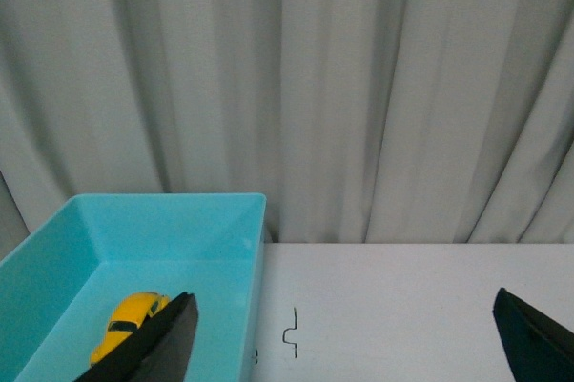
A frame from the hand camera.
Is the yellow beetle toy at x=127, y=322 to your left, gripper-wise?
Yes
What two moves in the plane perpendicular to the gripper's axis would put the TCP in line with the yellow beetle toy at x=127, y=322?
Left by 18.2 cm, then down by 20.7 cm
